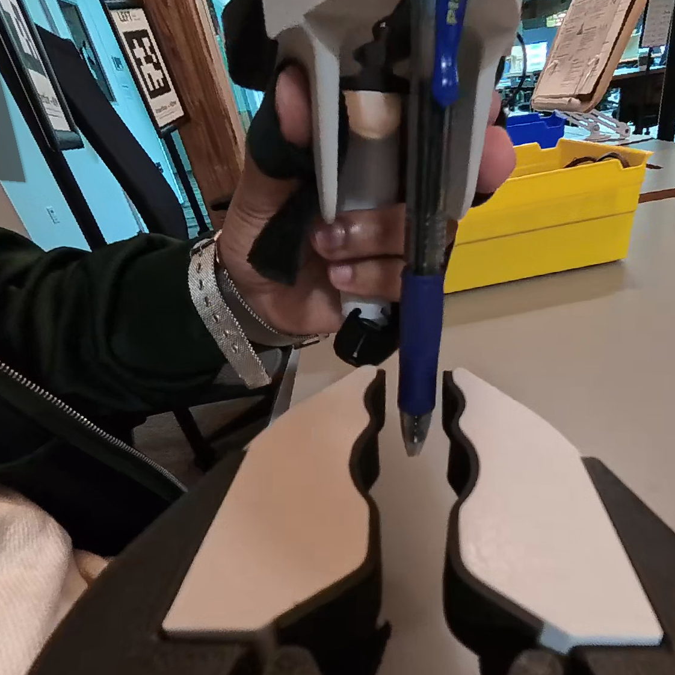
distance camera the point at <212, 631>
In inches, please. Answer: 2.5 in
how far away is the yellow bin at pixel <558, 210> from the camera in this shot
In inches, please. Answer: 17.9 in
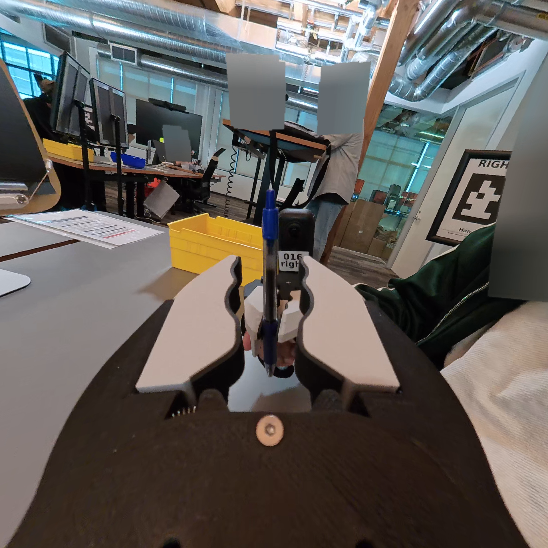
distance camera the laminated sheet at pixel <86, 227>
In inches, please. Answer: 24.7 in
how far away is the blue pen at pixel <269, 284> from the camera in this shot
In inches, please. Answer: 6.1 in
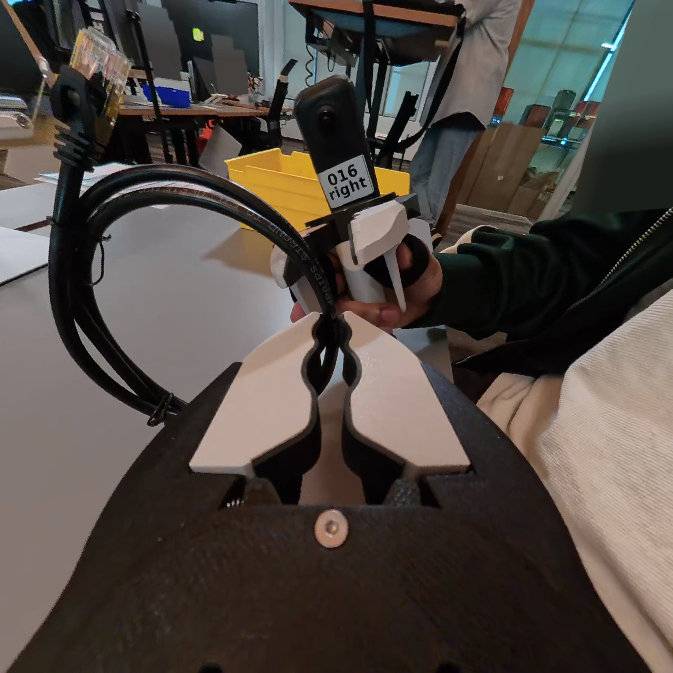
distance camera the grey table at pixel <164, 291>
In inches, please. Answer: 12.9 in
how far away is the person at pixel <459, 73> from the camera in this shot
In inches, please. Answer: 59.2 in
